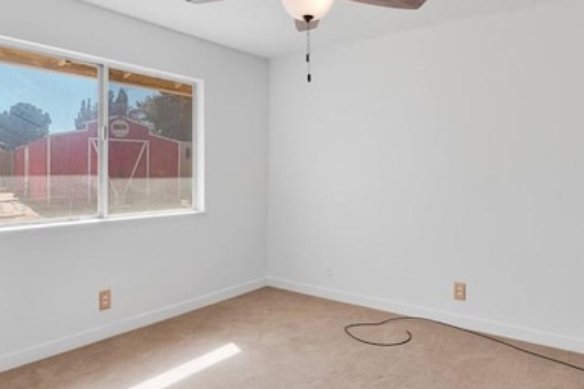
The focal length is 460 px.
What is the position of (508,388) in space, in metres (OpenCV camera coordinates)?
(1.18, 1.05, 2.54)

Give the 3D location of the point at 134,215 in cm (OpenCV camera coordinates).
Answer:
(-120, 16, 349)

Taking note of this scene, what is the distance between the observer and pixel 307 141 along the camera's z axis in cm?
431

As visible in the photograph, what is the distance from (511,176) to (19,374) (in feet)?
11.2

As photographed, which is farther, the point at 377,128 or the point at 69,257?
the point at 377,128

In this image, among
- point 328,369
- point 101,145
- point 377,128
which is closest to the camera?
point 328,369

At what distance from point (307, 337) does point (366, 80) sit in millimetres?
2165

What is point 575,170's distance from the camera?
9.87ft

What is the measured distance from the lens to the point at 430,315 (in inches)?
144

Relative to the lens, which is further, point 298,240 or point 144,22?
point 298,240

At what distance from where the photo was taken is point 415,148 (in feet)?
12.1

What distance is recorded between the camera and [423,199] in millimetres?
3668

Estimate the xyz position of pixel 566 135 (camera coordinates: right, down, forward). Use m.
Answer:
(1.82, -0.40, 3.03)

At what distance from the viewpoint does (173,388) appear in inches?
98.9

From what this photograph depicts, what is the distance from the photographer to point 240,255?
4.34 metres

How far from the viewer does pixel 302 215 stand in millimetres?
4377

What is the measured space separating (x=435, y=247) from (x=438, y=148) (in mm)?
780

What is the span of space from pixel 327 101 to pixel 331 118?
0.54 ft

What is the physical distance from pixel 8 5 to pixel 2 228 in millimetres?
1320

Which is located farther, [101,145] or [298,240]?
[298,240]

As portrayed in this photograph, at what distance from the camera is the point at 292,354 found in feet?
9.75

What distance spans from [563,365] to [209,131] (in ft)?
10.1

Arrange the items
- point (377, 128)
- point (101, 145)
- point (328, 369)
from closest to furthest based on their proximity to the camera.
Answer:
point (328, 369) → point (101, 145) → point (377, 128)
